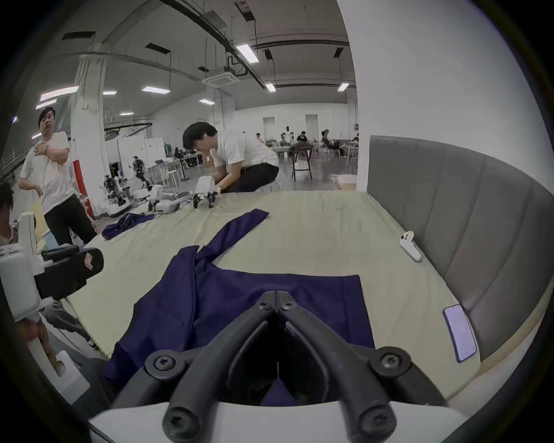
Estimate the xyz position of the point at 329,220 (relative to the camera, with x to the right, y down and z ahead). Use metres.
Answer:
(0.229, -0.007, 0.689)

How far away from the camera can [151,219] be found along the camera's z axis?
0.871 metres

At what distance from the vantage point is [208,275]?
421 millimetres

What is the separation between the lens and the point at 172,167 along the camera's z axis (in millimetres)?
4657

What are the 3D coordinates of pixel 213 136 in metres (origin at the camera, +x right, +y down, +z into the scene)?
(-0.473, -0.635, 1.051)

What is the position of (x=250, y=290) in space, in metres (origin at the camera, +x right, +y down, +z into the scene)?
(-0.064, 0.167, 0.374)

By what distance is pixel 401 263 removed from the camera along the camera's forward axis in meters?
0.408

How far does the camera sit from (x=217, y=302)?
34.8 centimetres

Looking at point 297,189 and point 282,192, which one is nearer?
point 282,192

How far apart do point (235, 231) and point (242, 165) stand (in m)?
0.746

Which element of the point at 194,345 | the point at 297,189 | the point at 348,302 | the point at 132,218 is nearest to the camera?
the point at 194,345

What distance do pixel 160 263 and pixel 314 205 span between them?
0.751 meters

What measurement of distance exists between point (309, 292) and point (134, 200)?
462.5cm

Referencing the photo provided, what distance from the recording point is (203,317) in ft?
1.024

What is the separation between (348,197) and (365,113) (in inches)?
30.47

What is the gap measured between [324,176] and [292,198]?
114.29 inches

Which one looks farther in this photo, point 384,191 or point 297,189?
point 297,189

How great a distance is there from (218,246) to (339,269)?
403 millimetres

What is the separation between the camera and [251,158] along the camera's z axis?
1212 mm

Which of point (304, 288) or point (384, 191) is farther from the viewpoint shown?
point (384, 191)

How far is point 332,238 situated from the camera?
57.1 centimetres

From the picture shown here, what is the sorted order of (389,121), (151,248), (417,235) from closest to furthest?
1. (417,235)
2. (151,248)
3. (389,121)

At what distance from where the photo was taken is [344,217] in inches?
27.54
